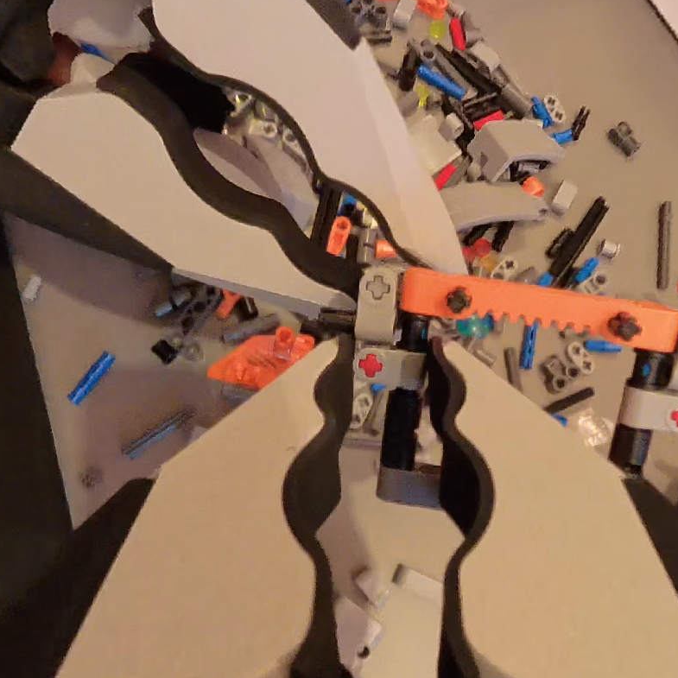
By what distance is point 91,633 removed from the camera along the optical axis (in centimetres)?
7.2

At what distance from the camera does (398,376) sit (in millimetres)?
145

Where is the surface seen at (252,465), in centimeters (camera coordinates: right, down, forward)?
(-1.1, 1.8, 9.5)

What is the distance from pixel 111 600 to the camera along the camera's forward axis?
75mm

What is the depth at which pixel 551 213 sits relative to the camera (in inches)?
12.83

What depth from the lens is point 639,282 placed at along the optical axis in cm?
31.7

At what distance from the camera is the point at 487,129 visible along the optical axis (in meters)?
0.315

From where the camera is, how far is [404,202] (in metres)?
0.161

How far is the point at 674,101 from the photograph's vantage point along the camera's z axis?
34.9 cm

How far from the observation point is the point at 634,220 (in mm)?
327
